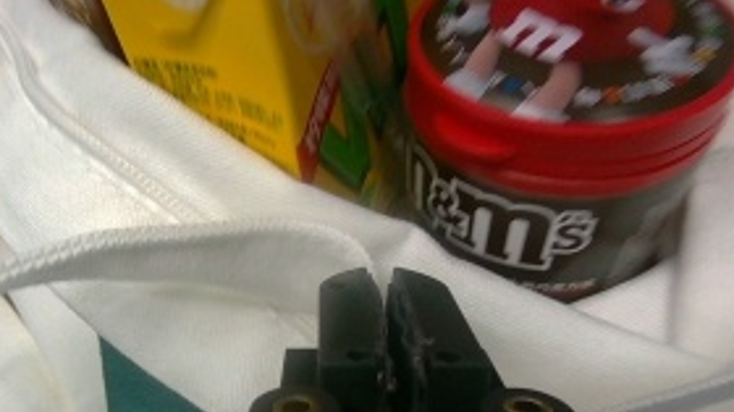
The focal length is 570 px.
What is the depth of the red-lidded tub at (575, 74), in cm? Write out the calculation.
Actual span ≈ 5.5 cm
Opposite edges: (412, 140), (711, 140)
Span in pixels = 711 − 412 = 299 px
Distance from the camera = focal length × actual span / span in pixels = 570 × 5.5 / 299 = 10.5 cm
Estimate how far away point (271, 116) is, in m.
0.097
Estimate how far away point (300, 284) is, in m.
0.094
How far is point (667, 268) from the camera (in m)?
0.131
